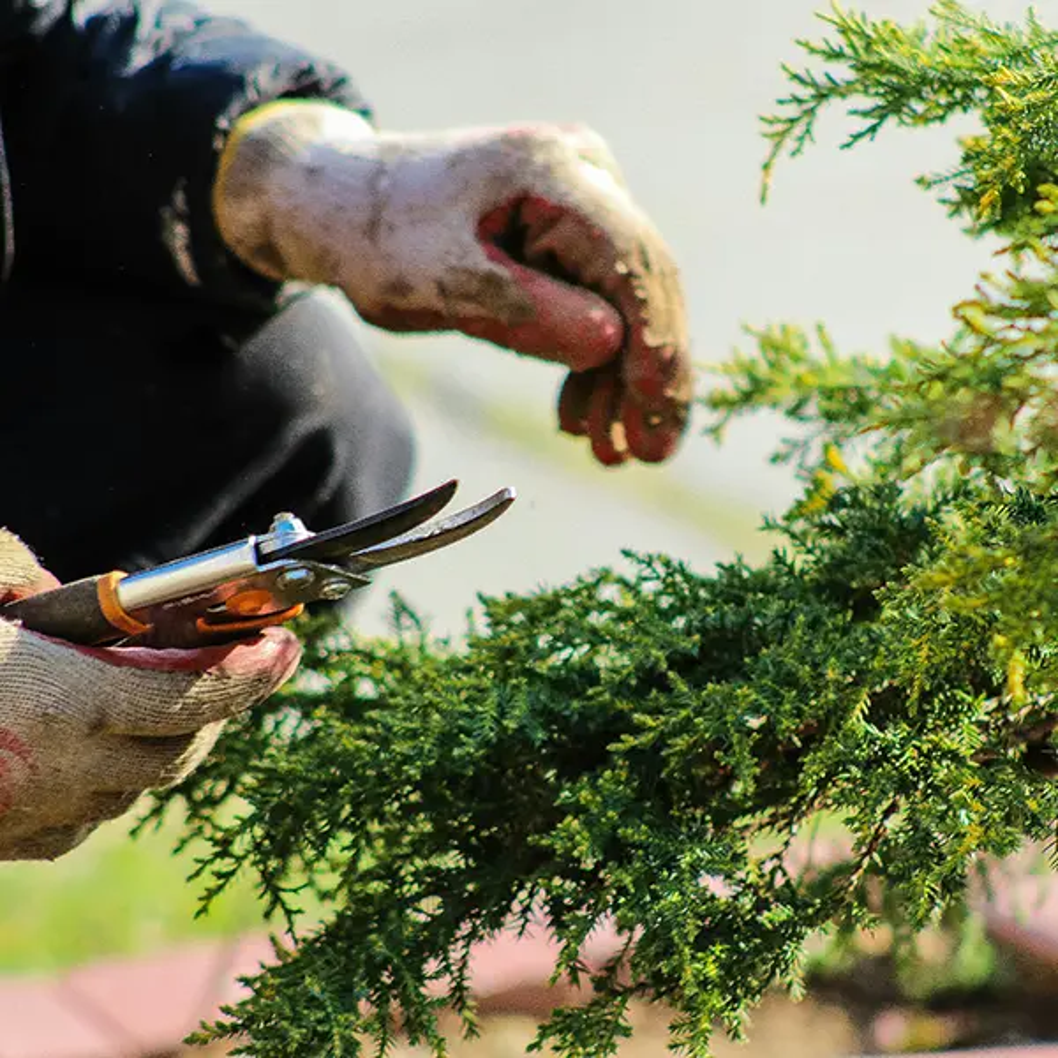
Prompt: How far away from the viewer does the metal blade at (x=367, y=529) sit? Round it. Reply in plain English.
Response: The picture puts the metal blade at (x=367, y=529) at a depth of 0.72 meters.

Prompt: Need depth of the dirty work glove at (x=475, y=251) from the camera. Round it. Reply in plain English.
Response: The dirty work glove at (x=475, y=251) sits 0.88 meters from the camera.

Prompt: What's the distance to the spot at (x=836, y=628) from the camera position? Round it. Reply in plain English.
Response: In this image, the depth of the spot at (x=836, y=628) is roughly 0.75 meters.

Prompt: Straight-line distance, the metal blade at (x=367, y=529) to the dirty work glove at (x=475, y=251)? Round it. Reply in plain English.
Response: Going straight from the metal blade at (x=367, y=529) to the dirty work glove at (x=475, y=251) covers 0.19 meters.

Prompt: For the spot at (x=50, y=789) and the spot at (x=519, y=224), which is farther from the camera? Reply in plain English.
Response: Out of the spot at (x=50, y=789) and the spot at (x=519, y=224), the one further from the camera is the spot at (x=519, y=224).

